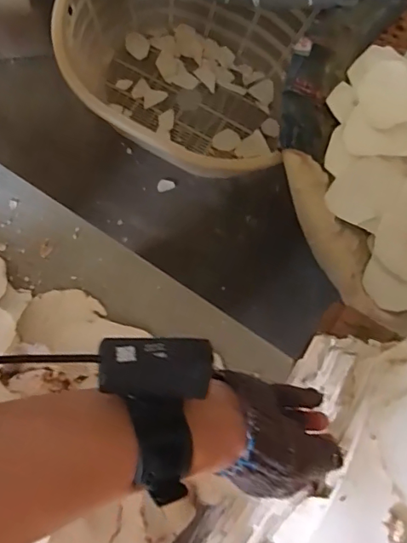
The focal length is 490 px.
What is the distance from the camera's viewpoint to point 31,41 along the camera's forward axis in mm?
1041

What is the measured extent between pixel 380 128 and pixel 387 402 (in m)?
0.542

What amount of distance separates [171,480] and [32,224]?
37.2 cm

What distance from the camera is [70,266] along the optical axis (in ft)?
1.905

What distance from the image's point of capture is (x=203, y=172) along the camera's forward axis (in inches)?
45.44

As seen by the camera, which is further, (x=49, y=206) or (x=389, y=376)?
(x=49, y=206)

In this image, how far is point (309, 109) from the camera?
2.903 feet

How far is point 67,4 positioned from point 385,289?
811 millimetres

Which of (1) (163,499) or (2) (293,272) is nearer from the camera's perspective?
(1) (163,499)

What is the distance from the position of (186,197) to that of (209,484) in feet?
2.403

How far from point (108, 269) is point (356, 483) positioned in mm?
320

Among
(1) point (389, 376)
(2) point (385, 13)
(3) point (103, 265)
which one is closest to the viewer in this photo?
(1) point (389, 376)

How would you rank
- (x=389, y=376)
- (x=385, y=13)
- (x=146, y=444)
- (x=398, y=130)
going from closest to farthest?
1. (x=146, y=444)
2. (x=389, y=376)
3. (x=398, y=130)
4. (x=385, y=13)

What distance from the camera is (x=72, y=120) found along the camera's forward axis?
115.8cm

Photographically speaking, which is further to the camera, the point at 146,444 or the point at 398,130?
the point at 398,130

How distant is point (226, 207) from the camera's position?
1.164m

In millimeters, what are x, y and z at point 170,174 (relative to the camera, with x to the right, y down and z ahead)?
(-79, -234, 1154)

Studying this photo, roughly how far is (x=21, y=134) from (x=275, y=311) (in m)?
0.747

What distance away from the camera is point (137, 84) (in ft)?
3.790

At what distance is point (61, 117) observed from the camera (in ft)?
3.801

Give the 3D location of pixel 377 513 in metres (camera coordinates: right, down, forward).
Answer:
(0.135, 0.189, 0.447)

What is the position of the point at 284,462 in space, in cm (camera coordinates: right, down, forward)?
(5.1, 12.4, 35.9)

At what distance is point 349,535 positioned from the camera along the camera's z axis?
1.464 ft
